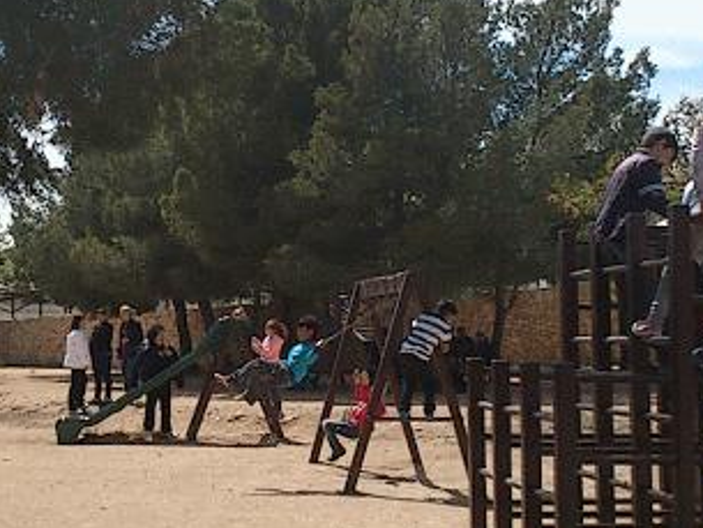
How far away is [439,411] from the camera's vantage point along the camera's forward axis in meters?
26.3

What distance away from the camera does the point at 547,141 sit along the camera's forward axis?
101 ft

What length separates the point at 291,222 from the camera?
1198 inches

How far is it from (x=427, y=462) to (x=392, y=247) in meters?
12.7

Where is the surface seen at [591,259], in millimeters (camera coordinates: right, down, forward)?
(1353, -32, 8575)

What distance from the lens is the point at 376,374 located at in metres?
14.0

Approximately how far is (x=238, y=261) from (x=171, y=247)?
267 cm

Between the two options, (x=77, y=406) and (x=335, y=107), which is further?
(x=335, y=107)

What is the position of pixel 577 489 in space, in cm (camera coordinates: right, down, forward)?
(112, 112, 762)

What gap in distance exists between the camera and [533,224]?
2946 centimetres

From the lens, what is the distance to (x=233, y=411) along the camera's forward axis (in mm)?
25811

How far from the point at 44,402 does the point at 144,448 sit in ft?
38.1

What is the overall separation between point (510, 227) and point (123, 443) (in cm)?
1123

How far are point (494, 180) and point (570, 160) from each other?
7.93ft

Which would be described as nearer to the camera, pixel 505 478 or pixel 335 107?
pixel 505 478

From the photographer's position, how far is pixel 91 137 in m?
8.92

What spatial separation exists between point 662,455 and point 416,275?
640 centimetres

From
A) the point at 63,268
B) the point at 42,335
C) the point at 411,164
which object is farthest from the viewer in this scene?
the point at 42,335

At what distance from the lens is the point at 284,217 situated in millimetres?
30108

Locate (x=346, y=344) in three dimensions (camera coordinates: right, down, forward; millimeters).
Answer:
(-54, 831, 15492)

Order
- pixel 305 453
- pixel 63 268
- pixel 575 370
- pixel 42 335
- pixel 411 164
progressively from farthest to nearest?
1. pixel 42 335
2. pixel 63 268
3. pixel 411 164
4. pixel 305 453
5. pixel 575 370

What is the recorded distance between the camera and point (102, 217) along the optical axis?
35096 mm
